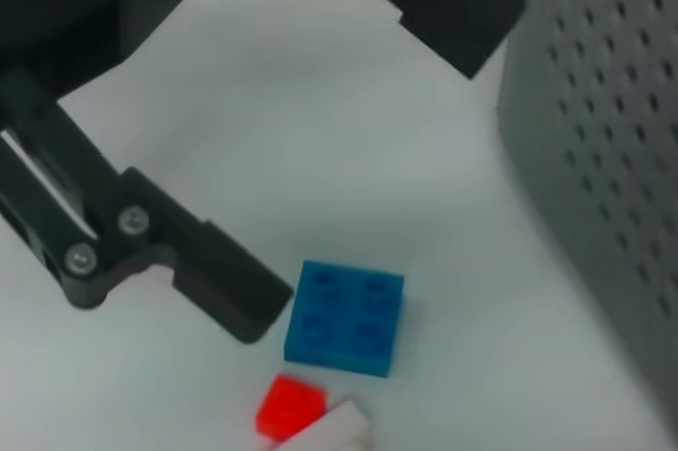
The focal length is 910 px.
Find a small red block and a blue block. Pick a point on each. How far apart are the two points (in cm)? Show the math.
Small red block: pixel (289, 406), depth ≈ 25.4 cm
Blue block: pixel (348, 317), depth ≈ 26.9 cm
Difference across the image ≈ 3.1 cm
Depth difference = 26.9 - 25.4 = 1.5 cm
Distance = √(difference across the image² + depth difference²) = √(3.1² + 1.5²) = 3.4 cm
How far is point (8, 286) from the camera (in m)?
0.293
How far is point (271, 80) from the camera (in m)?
0.335
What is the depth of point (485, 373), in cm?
26.8
